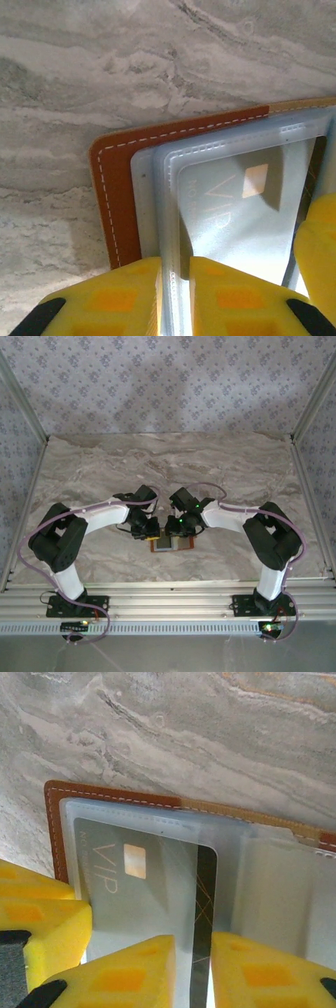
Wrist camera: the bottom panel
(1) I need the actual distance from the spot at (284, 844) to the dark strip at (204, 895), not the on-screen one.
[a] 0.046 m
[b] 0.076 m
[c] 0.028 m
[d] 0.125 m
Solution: c
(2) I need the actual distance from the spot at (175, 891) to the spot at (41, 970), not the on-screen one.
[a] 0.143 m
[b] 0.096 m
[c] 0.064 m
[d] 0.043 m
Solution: d
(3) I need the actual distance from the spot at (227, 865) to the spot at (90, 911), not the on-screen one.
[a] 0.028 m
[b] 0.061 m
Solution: b
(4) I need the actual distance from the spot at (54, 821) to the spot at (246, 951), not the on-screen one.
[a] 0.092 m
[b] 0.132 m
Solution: a
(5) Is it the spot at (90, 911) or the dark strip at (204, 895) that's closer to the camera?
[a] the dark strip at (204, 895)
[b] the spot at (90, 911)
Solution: a
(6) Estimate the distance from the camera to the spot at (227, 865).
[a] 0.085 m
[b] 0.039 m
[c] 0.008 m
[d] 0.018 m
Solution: a
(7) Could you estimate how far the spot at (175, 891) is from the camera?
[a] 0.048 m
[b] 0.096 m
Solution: b
